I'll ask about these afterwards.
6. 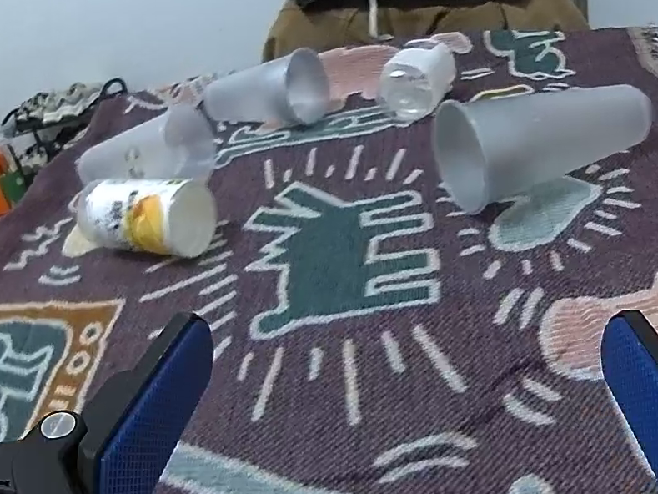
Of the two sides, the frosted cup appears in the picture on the right.
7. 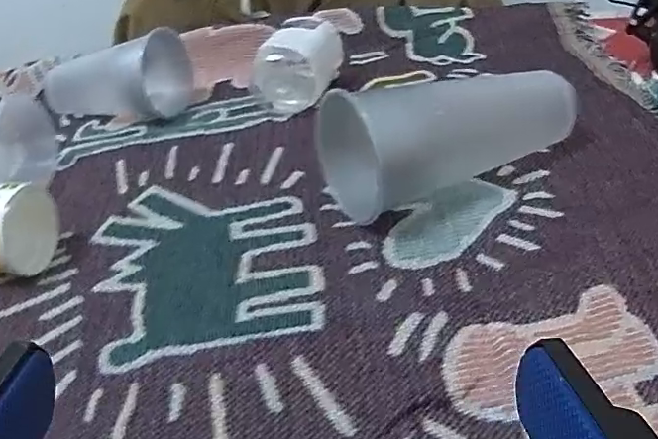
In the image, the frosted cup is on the right.
